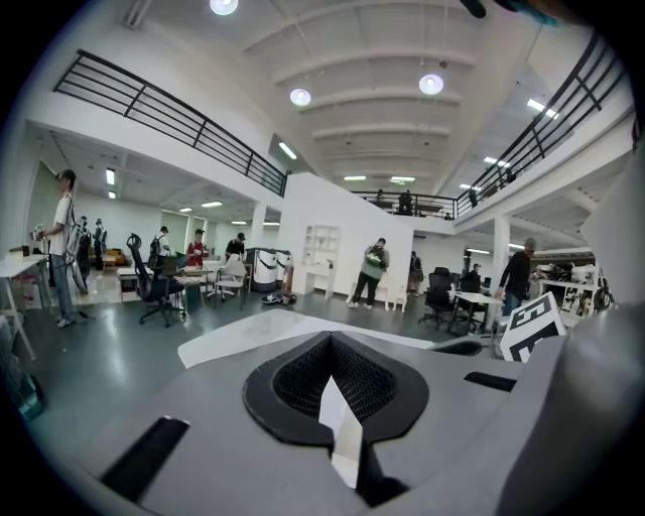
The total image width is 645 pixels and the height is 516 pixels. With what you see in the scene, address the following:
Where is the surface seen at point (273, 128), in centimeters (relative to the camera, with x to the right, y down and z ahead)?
(-165.4, -404.0, 379.8)

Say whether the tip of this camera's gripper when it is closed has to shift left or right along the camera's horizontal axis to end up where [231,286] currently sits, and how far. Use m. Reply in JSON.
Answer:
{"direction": "left", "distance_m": 1.498}

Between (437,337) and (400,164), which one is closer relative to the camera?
(437,337)

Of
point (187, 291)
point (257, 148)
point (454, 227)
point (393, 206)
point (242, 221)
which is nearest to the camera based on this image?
point (187, 291)

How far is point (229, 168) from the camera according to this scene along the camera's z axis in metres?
2.821

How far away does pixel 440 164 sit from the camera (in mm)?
5253

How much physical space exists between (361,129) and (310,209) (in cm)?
381.3

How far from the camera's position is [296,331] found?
2.302ft

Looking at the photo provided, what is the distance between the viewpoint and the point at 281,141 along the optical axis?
4.816 meters

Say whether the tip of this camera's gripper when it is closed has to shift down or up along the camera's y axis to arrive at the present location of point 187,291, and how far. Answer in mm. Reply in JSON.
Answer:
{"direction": "down", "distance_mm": 517}

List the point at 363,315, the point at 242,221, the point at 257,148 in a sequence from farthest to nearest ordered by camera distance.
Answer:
the point at 242,221 > the point at 257,148 > the point at 363,315

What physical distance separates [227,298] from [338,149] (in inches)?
278.68

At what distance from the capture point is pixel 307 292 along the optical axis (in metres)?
3.950

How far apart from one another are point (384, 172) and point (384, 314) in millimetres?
7023

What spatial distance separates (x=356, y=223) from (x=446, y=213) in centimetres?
377.8

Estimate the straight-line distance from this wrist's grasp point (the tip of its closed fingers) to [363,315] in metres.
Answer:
3.006

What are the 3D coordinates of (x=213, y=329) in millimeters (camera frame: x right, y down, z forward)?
(-1444, 916, 1580)

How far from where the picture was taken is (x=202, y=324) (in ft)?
5.293

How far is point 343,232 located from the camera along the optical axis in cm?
403.1

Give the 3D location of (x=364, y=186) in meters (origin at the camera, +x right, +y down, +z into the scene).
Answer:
(2.227, -4.164, 8.409)

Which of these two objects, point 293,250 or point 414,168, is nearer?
point 293,250

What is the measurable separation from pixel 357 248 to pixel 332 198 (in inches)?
62.63

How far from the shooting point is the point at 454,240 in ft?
15.824

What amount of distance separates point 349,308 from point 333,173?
24.445ft

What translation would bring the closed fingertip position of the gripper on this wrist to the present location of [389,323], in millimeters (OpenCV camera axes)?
(1154, 1161, 2469)

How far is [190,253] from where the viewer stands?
256.1 cm
